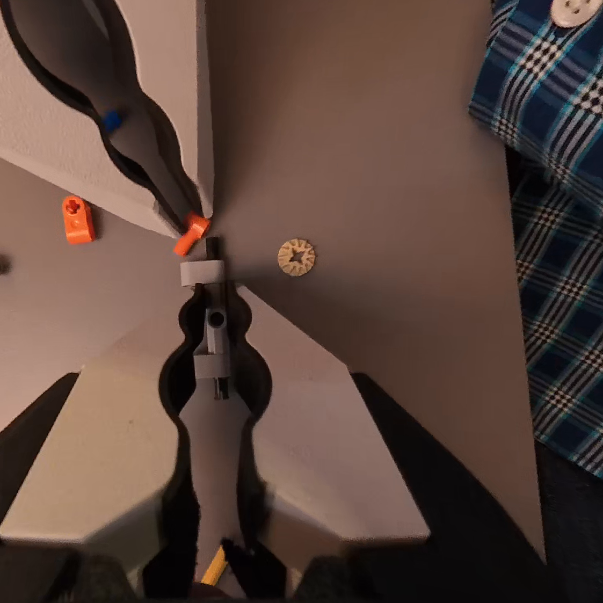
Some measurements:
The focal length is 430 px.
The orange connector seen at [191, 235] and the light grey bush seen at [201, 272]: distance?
Estimated: 0.5 in.
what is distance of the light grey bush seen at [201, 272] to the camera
The light grey bush seen at [201, 272] sits about 5.7 in away.
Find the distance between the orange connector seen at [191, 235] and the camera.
Depth: 5.7 in.
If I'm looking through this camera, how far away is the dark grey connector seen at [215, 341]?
Maybe 5.6 in.
